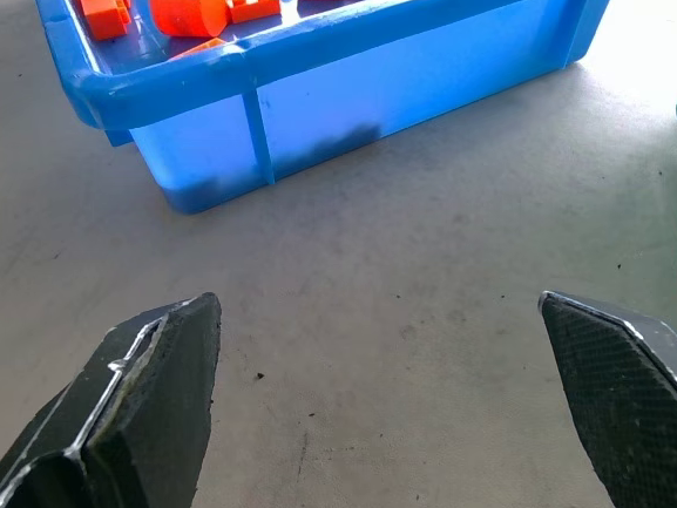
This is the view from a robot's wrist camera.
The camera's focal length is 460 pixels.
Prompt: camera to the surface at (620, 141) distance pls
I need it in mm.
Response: Approx. 214 mm

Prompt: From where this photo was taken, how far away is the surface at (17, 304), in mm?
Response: Approx. 153 mm

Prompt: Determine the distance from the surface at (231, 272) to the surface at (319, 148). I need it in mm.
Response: Approx. 71 mm

